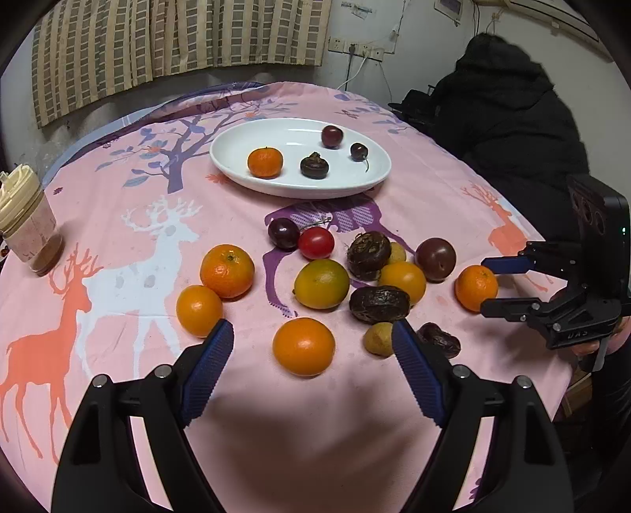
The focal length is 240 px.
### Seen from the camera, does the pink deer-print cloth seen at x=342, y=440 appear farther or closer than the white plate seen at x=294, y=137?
closer

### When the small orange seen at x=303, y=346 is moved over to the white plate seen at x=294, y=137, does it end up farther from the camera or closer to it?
farther

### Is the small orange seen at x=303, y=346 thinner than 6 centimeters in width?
yes

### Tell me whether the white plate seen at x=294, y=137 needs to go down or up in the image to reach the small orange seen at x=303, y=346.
down

